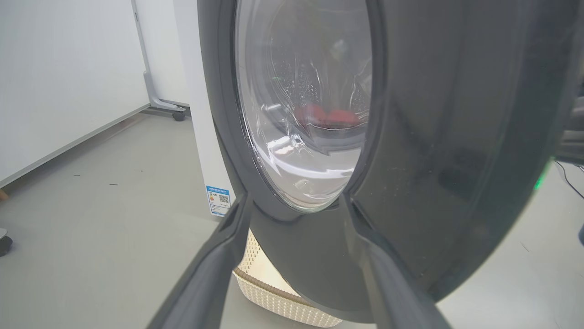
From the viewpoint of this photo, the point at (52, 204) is 66.2 centimetres away.
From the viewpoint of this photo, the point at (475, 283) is 59.4 centimetres away.
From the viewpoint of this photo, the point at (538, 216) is 85.0 centimetres away.
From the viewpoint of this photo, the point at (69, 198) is 69.1 centimetres away.
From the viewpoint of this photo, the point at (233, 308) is 49.0 centimetres away.
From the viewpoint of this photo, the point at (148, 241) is 60.4 centimetres away.
